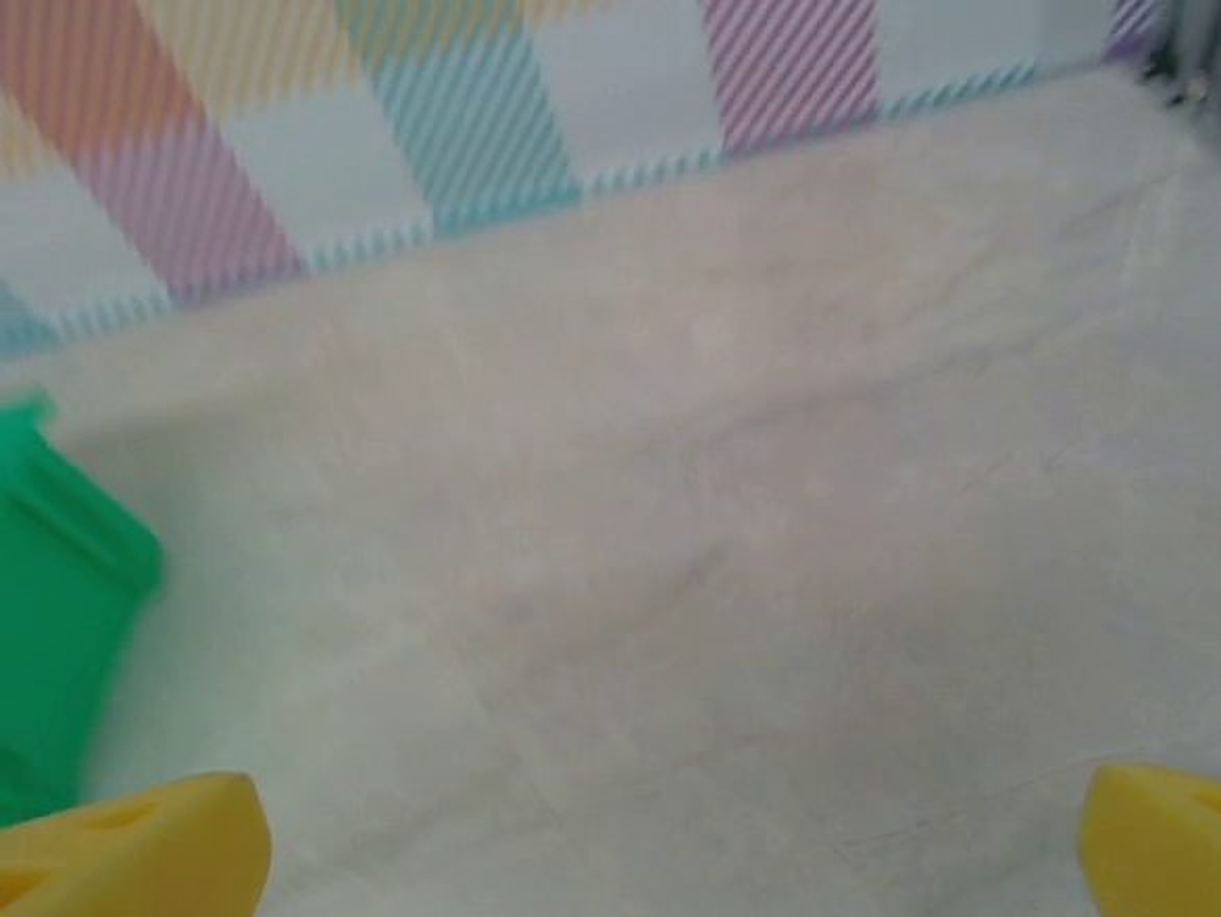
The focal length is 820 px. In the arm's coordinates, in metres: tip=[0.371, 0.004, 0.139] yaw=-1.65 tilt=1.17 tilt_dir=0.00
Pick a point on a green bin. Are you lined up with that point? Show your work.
Green bin: pixel (53, 605)
Spot straight below the gripper: below the image
Error right in the image ~ -0.233 m
Error up in the image ~ 0.121 m
Image right, in the arm's axes = (cos(yaw), sin(yaw)) = (cos(-1.65), sin(-1.65)) = (-0.079, -0.997)
Image up, in the arm's axes = (-sin(yaw), cos(yaw)) = (0.997, -0.079)
Move = error right * image right + error up * image up = -0.233 * (-0.079, -0.997) + 0.121 * (0.997, -0.079) = (0.139, 0.223) m
Target = tip + move = (0.371, 0.004) + (0.139, 0.223) = (0.510, 0.227) m
Distance to move = sqrt(0.139**2 + 0.223**2) = 0.263 m
Lined up (within 0.02 m)? 0.263 >= 0.02, so no
